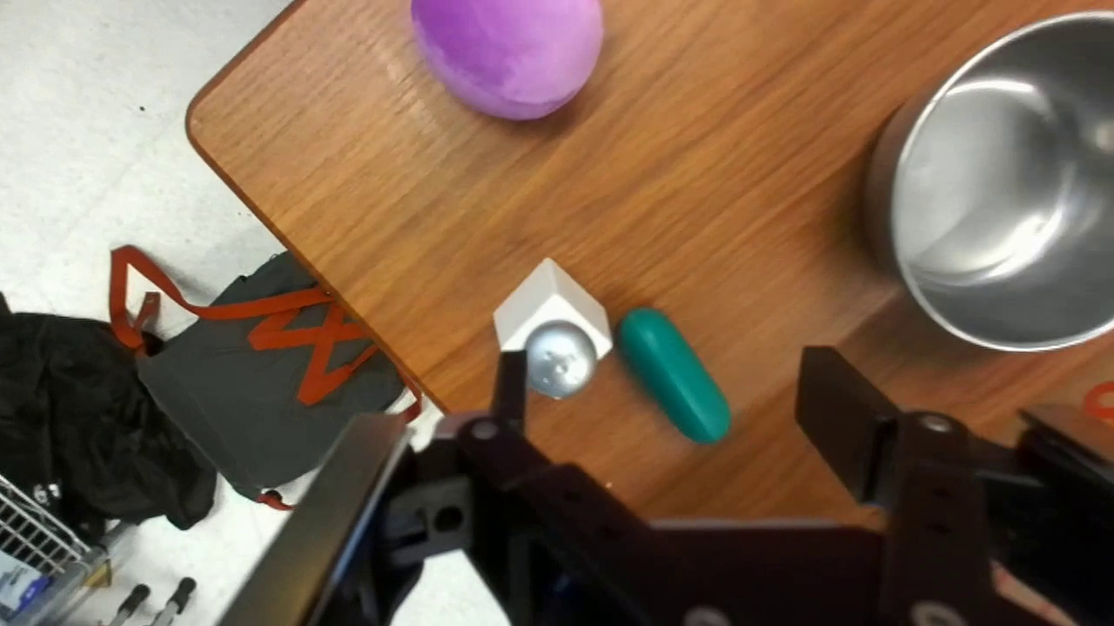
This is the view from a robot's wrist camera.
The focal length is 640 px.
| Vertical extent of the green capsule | 24 millimetres. |
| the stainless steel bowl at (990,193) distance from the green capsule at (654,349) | 158 millimetres. |
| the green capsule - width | 25 millimetres. |
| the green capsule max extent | 67 millimetres. |
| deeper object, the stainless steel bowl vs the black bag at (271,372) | The black bag. |
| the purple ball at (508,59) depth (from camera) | 202 millimetres. |
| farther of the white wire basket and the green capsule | The white wire basket. |
